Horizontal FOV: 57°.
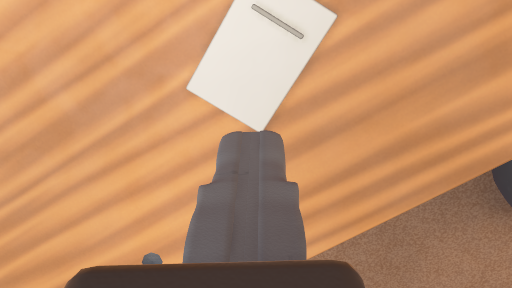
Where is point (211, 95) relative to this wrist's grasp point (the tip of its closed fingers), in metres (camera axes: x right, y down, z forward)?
(-0.026, -0.033, 0.121)

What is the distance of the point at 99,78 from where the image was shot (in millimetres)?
296

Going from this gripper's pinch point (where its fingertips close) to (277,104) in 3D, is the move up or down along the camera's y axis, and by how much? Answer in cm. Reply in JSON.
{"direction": "up", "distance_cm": 2.7}

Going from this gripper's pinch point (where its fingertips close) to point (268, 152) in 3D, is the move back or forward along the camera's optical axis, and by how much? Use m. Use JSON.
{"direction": "back", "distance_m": 0.021}

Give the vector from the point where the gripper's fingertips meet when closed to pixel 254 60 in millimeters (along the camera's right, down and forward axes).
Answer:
(0, -52, 110)

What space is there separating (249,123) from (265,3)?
0.239 ft

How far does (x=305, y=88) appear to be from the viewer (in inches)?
11.20

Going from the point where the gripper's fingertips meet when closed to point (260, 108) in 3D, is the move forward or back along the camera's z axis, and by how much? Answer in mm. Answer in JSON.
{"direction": "forward", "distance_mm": 121}

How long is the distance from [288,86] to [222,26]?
2.06 inches

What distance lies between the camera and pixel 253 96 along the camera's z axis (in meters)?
0.287

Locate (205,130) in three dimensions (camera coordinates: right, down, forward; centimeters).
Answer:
(-3.2, -0.9, 30.2)

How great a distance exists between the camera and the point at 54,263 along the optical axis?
0.356 meters

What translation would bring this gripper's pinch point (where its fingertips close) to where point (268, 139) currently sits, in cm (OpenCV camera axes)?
(0.5, -0.5, -1.3)

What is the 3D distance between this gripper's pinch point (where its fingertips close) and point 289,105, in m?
0.126

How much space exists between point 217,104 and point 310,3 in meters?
0.082

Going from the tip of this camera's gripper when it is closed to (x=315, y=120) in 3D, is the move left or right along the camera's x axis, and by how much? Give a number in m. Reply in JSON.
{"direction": "right", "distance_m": 0.038}

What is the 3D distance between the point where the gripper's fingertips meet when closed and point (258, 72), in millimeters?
121

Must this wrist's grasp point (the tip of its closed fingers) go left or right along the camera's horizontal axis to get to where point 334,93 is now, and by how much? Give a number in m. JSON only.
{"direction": "right", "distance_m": 0.049}

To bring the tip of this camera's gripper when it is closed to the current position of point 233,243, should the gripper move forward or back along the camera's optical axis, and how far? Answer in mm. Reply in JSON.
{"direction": "back", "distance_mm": 62}

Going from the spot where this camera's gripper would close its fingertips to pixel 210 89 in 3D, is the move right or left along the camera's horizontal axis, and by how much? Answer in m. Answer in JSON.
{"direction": "left", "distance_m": 0.027}
